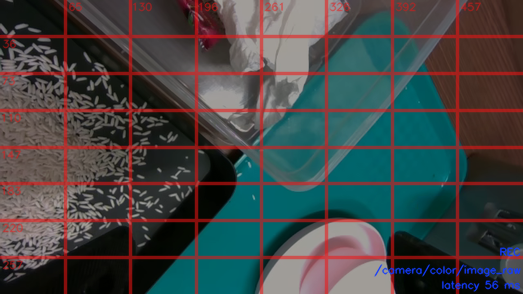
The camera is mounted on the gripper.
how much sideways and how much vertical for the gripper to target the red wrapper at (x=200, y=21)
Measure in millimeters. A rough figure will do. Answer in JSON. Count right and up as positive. {"right_mm": -39, "up_mm": 70}
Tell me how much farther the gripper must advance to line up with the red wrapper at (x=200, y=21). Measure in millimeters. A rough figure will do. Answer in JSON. {"answer_mm": 119}
